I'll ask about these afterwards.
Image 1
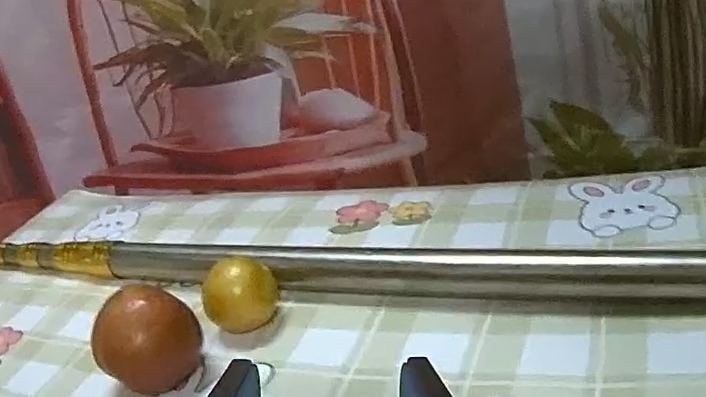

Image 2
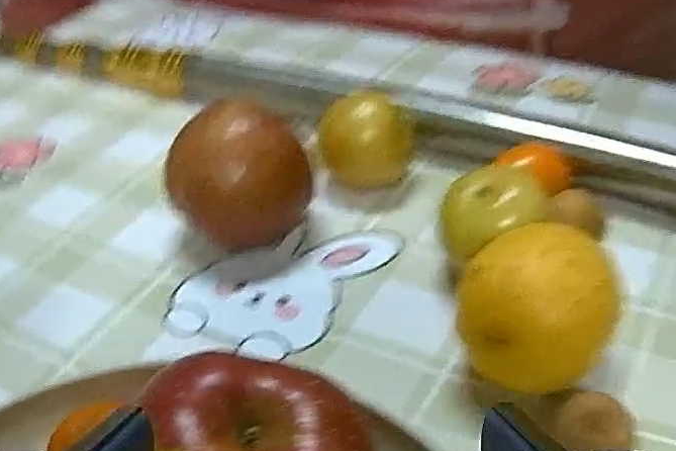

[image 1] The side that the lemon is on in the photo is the left.
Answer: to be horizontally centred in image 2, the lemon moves left.
